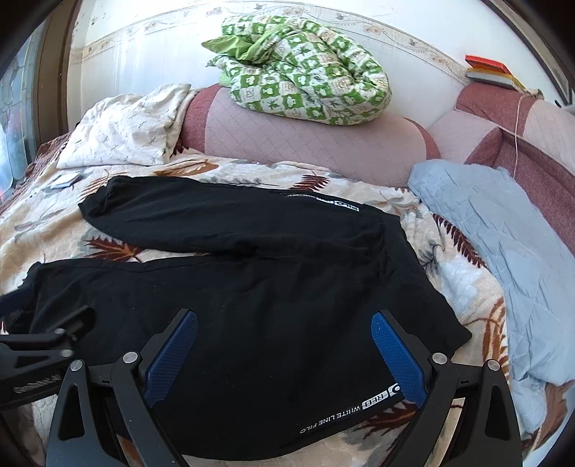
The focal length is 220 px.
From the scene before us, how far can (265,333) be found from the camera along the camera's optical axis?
0.572ft

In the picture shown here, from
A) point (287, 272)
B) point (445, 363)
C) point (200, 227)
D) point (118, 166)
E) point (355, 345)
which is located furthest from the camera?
point (118, 166)

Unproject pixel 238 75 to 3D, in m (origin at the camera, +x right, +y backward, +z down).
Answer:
(-0.109, -0.401, -0.411)

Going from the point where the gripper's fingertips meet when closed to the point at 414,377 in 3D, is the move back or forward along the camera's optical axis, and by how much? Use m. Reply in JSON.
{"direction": "back", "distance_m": 0.066}

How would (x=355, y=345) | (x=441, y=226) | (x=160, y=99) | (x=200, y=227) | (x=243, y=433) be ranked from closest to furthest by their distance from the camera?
(x=243, y=433) < (x=355, y=345) < (x=200, y=227) < (x=441, y=226) < (x=160, y=99)

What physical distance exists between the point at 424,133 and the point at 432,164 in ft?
0.64

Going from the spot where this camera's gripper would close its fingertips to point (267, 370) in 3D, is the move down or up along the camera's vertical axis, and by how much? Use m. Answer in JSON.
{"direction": "down", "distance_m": 0.056}

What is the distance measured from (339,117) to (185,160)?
386mm

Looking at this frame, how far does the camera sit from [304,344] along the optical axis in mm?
171

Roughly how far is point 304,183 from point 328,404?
393 millimetres

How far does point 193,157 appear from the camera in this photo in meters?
0.49

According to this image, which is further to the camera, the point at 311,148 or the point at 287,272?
the point at 311,148

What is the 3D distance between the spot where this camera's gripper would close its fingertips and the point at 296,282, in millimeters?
91

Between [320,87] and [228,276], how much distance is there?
42.0 centimetres

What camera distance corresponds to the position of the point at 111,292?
0.550ft

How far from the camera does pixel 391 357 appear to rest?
85 millimetres

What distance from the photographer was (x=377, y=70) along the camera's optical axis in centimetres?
32.4

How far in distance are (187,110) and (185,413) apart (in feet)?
2.19

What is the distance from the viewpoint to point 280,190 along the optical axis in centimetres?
37.5

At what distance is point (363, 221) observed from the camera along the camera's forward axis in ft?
1.11

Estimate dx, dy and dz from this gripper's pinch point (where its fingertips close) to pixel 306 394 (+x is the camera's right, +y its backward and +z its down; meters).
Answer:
(0.015, -0.010, 0.074)

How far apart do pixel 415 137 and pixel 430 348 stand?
23.82 inches

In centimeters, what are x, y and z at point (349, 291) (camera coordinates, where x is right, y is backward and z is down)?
(6.9, -22.1, 4.6)

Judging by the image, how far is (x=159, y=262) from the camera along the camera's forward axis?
214mm

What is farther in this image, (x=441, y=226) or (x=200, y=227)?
(x=441, y=226)

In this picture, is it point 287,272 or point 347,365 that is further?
point 287,272

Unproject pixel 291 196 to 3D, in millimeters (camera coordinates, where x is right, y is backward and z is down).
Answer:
(12, -360, -84)
